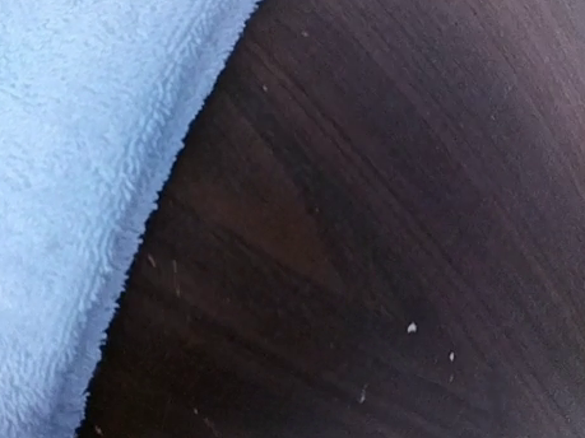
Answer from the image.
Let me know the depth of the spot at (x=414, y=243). The depth is 123 mm.
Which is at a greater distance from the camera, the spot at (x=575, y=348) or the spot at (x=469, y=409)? the spot at (x=575, y=348)
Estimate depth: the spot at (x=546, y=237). About 146 mm from the camera.
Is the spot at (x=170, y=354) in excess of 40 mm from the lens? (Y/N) Y
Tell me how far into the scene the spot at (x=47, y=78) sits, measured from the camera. Maybe 75 mm.
